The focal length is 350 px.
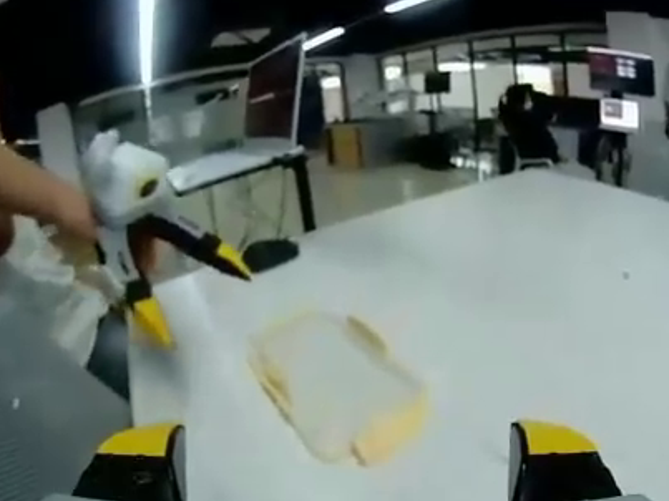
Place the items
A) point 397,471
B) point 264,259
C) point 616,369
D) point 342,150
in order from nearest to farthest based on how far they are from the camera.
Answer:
point 397,471 < point 616,369 < point 264,259 < point 342,150

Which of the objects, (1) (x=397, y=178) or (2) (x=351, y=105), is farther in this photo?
(2) (x=351, y=105)

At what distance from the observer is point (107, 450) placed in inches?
2.79

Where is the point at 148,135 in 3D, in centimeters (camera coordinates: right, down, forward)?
(-265.8, -166.2, 434.8)

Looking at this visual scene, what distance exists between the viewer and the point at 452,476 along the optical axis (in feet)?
0.626

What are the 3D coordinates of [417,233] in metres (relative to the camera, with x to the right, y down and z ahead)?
(0.146, -0.031, 0.608)

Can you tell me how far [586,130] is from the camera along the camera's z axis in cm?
308.9

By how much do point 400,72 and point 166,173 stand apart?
537.5 cm

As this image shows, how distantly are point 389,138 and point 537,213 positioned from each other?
426.8 centimetres

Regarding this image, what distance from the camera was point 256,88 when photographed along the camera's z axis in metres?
0.822

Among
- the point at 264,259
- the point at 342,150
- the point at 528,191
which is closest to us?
the point at 264,259

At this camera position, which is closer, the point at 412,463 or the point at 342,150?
the point at 412,463

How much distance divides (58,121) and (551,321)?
5.876m

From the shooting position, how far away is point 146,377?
321 mm

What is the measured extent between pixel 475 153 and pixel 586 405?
467.4 cm

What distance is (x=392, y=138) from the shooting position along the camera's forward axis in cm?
464.6

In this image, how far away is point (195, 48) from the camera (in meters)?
4.283

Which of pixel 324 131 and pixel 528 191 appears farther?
pixel 324 131

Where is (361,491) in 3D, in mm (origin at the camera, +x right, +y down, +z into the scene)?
(17, 160, 193)

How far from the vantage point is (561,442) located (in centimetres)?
7.3

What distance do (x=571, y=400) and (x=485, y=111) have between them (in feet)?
16.807

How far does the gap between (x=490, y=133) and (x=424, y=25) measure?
1.931 meters

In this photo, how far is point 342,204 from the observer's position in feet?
10.662
